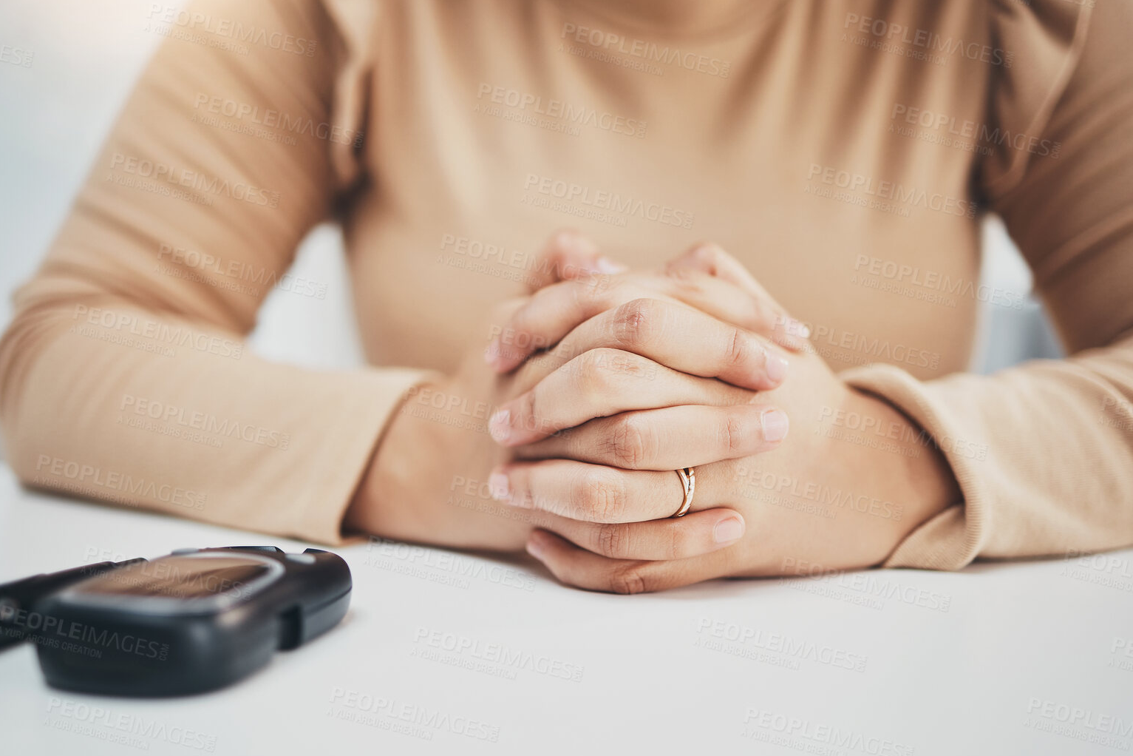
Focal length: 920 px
The distance from the camera to the black glucose meter is 8.5 inches.
